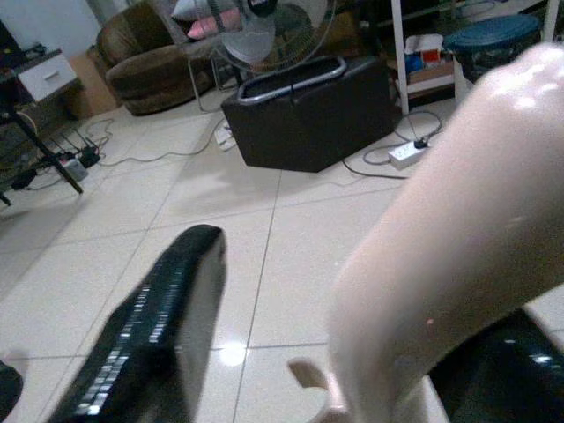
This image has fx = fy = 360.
Tell me: pixel (150, 293) or pixel (261, 359), which is nearer the camera? Answer in a sentence.
Pixel (150, 293) is in front.
What is the depth value of pixel (330, 77)? Answer in a sentence.
It's roughly 119.0 cm from the lens.
Say which is more distant from the camera: pixel (246, 392) or pixel (536, 33). Answer in a sentence.
It's pixel (536, 33).
depth of pixel (516, 21)
Tell me briefly.
Estimated at 108.5 cm.
